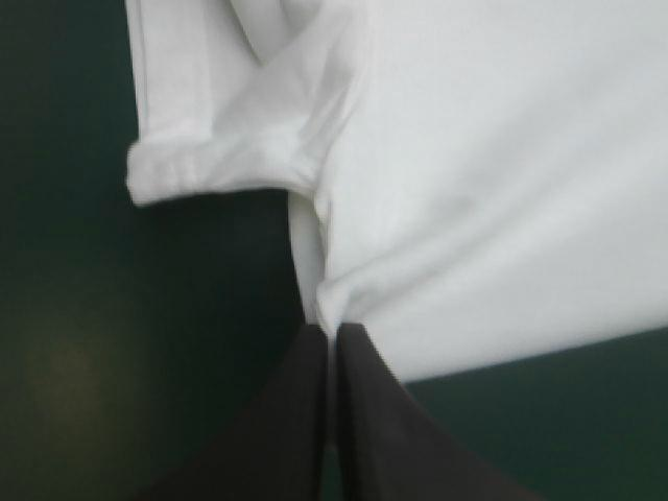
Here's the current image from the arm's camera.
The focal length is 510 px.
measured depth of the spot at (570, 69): 20 cm.
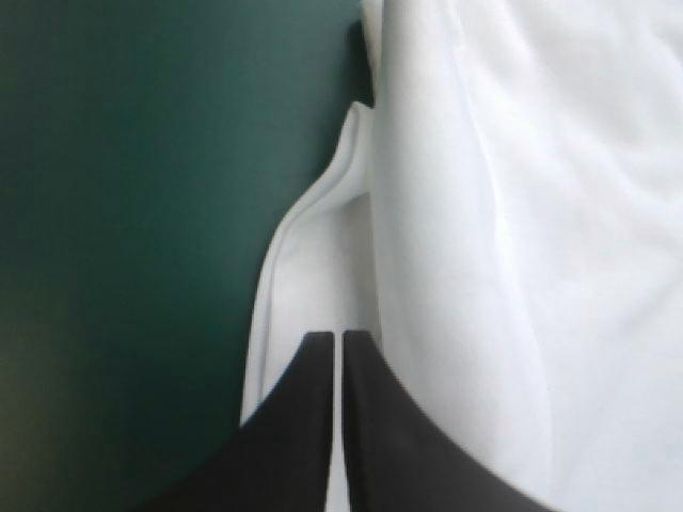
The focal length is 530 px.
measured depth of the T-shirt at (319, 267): 17 cm.
